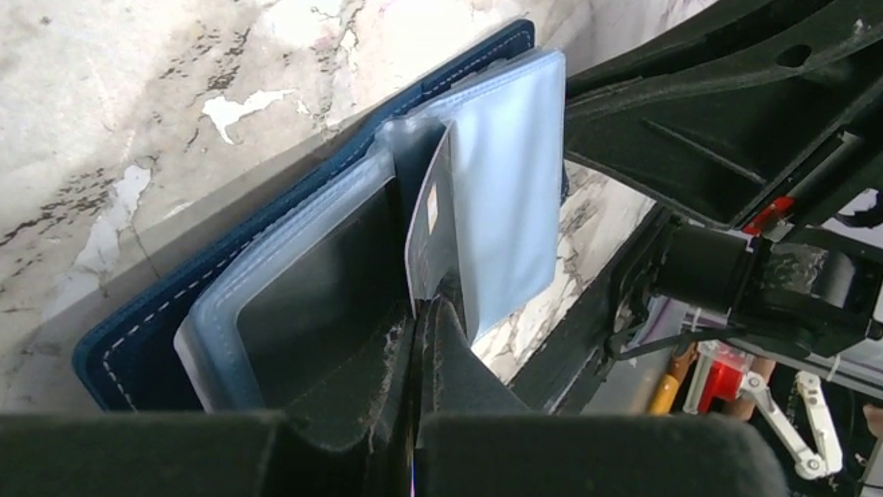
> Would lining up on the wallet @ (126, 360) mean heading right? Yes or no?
no
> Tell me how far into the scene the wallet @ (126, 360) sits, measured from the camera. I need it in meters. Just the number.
0.103
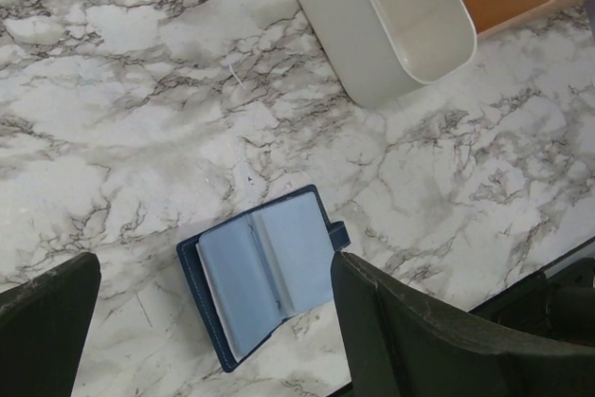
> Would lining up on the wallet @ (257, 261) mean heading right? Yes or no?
yes
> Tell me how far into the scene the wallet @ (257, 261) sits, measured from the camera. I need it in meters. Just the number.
0.339
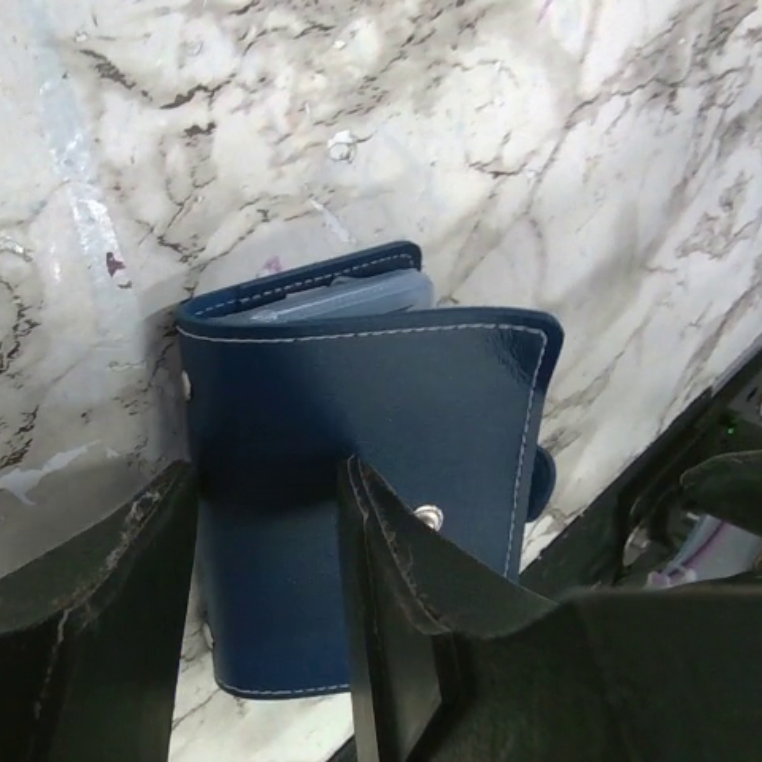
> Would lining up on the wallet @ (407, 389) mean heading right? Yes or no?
yes
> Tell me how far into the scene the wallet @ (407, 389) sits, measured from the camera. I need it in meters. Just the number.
0.145
